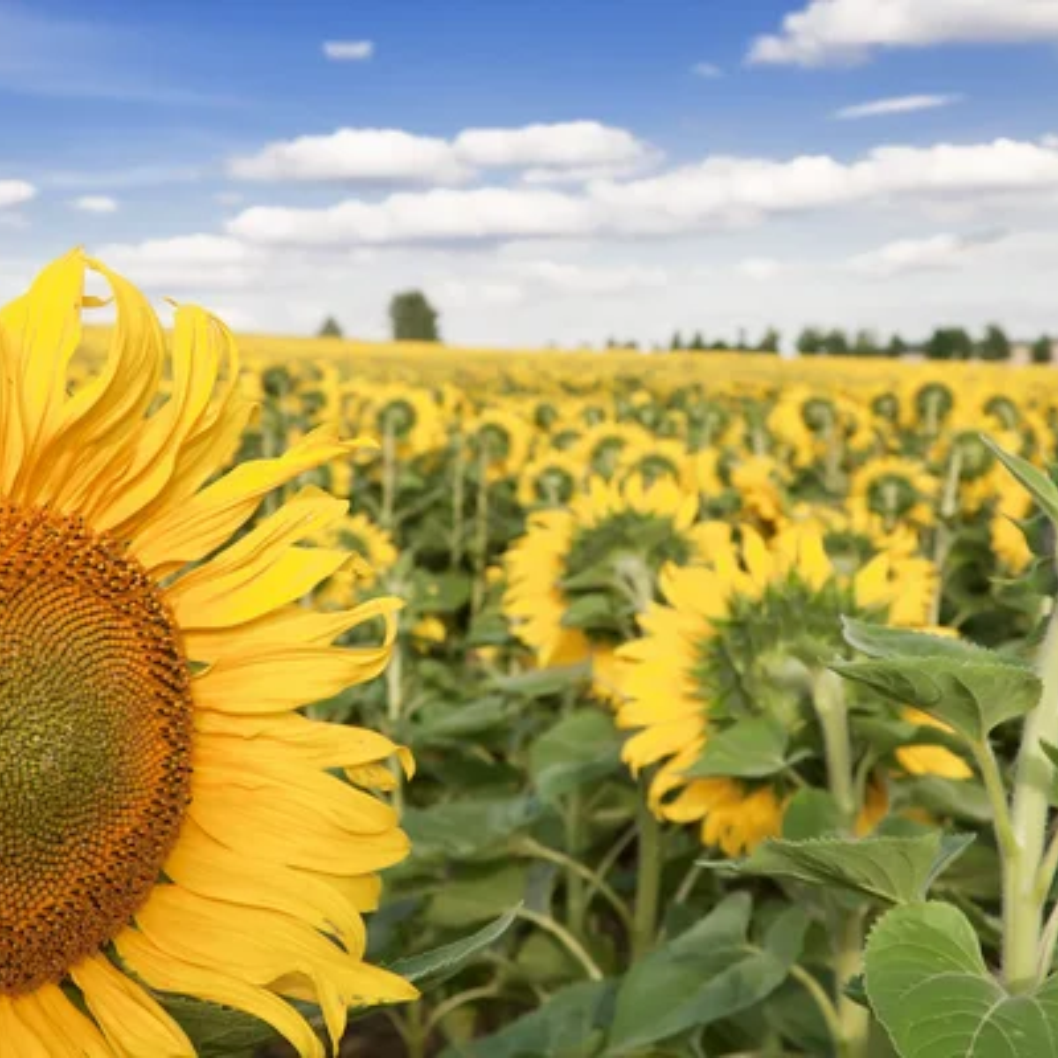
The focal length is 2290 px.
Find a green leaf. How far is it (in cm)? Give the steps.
Location: (858, 863)
Edge pixels: (720, 868), (972, 842)
Size in the image = sqrt((972 - 720)**2 + (868 - 842)**2) = 253 px
True size ~ 14.8 cm
Distance = focal length * true size / size in the image = 2290 * 14.8 / 253 = 134.0 cm
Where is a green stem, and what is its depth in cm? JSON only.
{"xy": [1040, 784], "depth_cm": 140.7}
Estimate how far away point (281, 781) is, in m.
1.35
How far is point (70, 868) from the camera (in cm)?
123.8
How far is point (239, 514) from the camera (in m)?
1.36
